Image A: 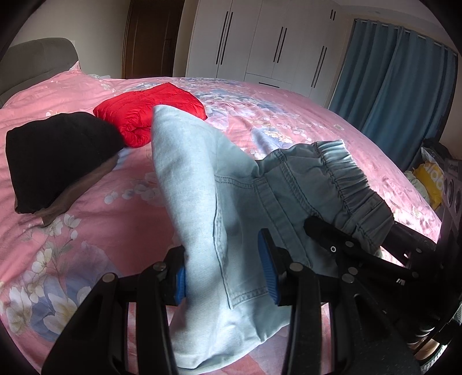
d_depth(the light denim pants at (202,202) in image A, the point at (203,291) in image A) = 21 millimeters.
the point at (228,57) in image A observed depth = 1760 millimeters.
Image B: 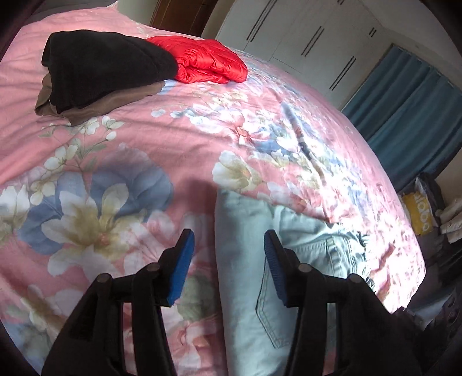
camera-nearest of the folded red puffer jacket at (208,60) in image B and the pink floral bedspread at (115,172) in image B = The pink floral bedspread.
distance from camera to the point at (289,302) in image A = 62 millimeters.
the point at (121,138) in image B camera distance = 191 millimeters.
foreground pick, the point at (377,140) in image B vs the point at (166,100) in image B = The point at (166,100) in image B.
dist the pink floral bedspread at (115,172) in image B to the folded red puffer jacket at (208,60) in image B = 312 millimeters.
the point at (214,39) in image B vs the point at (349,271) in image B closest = The point at (349,271) in image B.
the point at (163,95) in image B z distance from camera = 282 millimeters.
